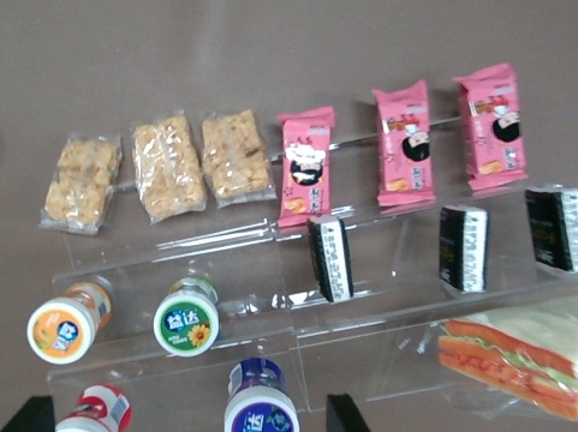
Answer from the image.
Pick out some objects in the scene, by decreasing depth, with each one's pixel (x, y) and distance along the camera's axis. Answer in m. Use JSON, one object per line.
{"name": "pink snack packet", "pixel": [305, 193], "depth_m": 0.482}
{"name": "pink snack packet", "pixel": [404, 135], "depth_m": 0.471}
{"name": "pink snack packet", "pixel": [488, 99], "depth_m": 0.469}

